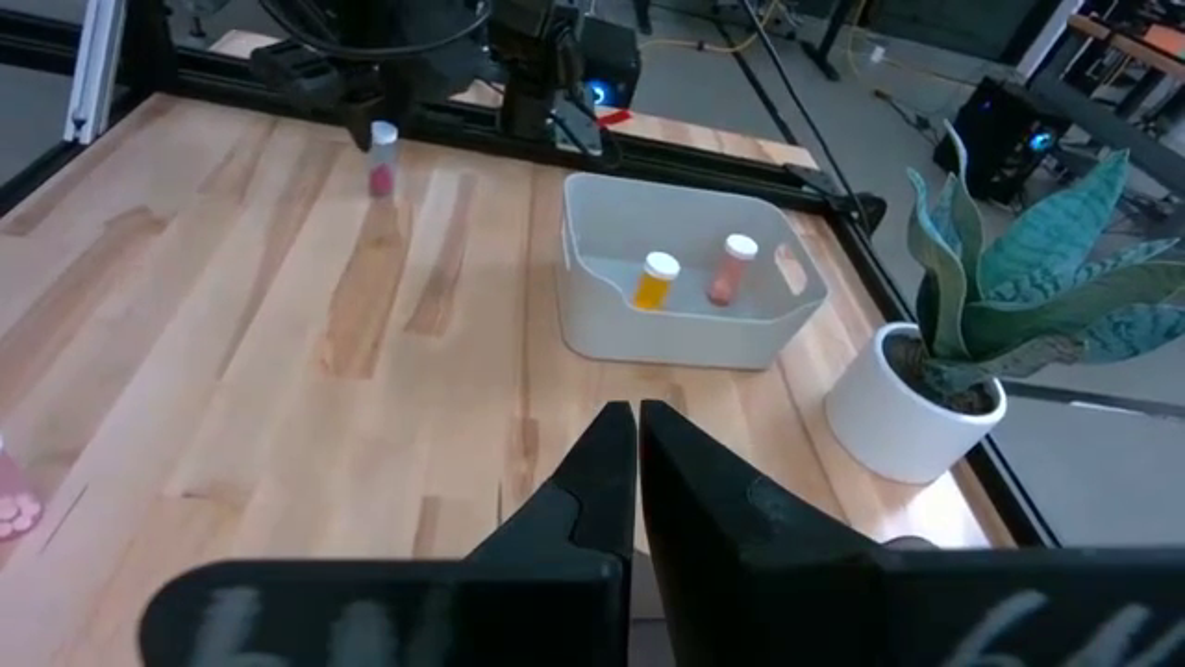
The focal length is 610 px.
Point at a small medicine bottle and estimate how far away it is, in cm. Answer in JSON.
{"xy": [384, 132], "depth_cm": 50.7}
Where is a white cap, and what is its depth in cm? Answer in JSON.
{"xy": [660, 262], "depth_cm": 45.3}
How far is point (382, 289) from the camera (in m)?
0.456
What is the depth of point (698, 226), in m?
0.533
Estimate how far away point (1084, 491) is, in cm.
175.0
